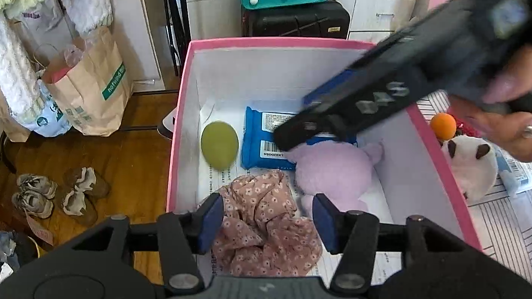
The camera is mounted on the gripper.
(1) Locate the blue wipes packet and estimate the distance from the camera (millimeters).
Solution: (263,143), 307 mm
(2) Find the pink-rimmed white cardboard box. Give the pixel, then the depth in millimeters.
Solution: (437,161), 198 mm
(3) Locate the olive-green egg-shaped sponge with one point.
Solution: (219,145)
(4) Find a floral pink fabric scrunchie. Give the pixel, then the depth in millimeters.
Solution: (263,226), 237 mm
